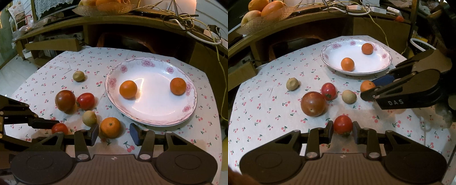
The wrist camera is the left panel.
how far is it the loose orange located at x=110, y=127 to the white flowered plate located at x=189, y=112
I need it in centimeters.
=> approx. 12.7 centimeters
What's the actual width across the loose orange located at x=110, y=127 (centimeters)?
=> approx. 3.1 centimeters
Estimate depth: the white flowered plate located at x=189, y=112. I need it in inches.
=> approx. 5.4 inches
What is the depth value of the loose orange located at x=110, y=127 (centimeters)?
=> approx. 14.5 centimeters
